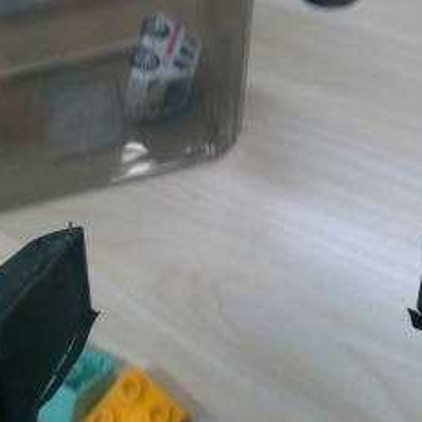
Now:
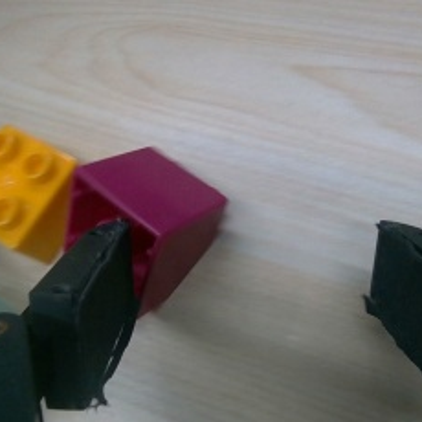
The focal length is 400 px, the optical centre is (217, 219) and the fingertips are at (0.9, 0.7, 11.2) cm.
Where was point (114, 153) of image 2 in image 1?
[206, 390]
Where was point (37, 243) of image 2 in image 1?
out of view
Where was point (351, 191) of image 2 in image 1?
out of view
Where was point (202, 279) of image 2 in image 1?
out of view
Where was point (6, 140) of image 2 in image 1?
[135, 386]
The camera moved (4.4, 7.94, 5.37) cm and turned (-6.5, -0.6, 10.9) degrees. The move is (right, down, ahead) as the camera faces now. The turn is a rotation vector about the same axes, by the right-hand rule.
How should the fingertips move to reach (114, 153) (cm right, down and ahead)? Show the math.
In image 1: (206, 390)
Lens distortion: small
Without the rotation = (206, 390) rotated by (6.5, 0.6, -10.9) degrees = (238, 338)
Parallax in y = 338 − 153 = 185 px
Pixels from centre = 338 − 219 = 119 px
Depth = (focal length × move down − pixels from centre × move ahead) ÷ parallax = (400 × 7.94 − 119 × 5.37) ÷ 185 = (3176 − 639.03) ÷ 185 = 2536.97 ÷ 185 = 13.7 cm
Right of the camera = (x − centre x) × depth ÷ focal length = (114 − 217) × 13.7 ÷ 400 = -3.5 cm
Down from the camera = (y − centre y) × depth ÷ focal length = (153 − 219) × 13.7 ÷ 400 = -2.3 cm
Offset = (right, down, depth) − fingertips = (-3.5, -2.3, 13.7) − (0.9, 0.7, 11.2) = (-4.4, -3.0, 2.5) cm
Between the fingers? no
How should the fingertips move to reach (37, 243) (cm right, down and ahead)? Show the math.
In image 1: out of view, so can't triangulate
Depth ≈ 11.8 cm
Right of the camera = (x − centre x) × depth ÷ focal length = (37 − 217) × 11.8 ÷ 400 = -5.3 cm
Down from the camera = (y − centre y) × depth ÷ focal length = (243 − 219) × 11.8 ÷ 400 = 0.7 cm
Offset = (right, down, depth) − fingertips = (-5.3, 0.7, 11.8) − (0.9, 0.7, 11.2) = (-6.2, 0.0, 0.6) cm
Between the fingers? no
